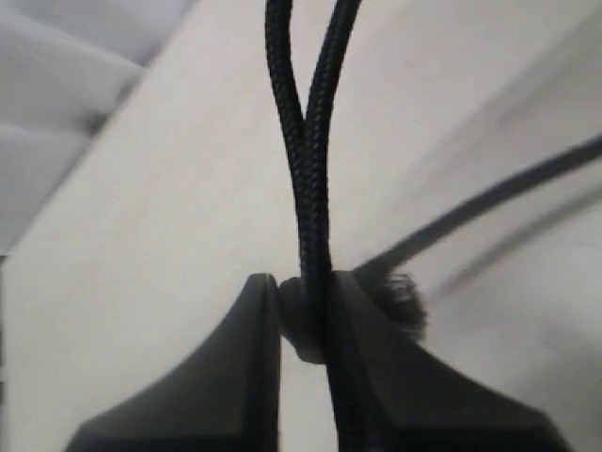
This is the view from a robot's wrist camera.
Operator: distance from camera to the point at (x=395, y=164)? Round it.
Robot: 23 cm
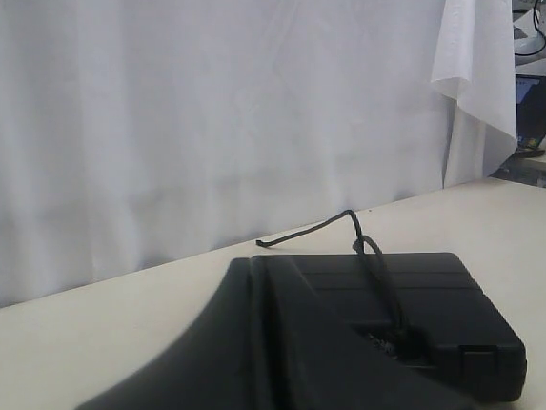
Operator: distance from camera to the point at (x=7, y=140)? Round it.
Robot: 59 cm
